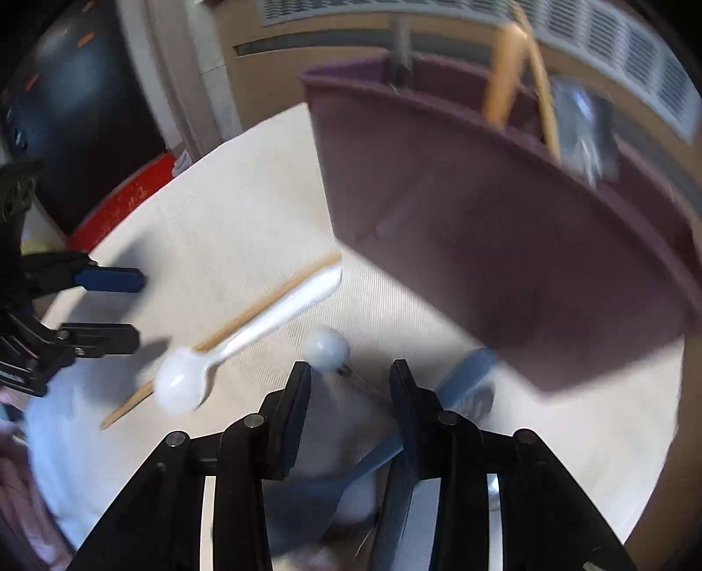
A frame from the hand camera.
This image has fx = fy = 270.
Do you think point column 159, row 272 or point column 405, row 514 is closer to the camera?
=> Closer: point column 405, row 514
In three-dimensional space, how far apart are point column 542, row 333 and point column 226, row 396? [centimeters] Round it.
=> The distance is about 14 cm.
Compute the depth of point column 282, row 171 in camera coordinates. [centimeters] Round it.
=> 21 cm from the camera.
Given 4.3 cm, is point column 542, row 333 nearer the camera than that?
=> No.
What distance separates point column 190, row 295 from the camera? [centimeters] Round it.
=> Its depth is about 15 cm.
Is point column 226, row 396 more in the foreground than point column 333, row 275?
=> Yes.
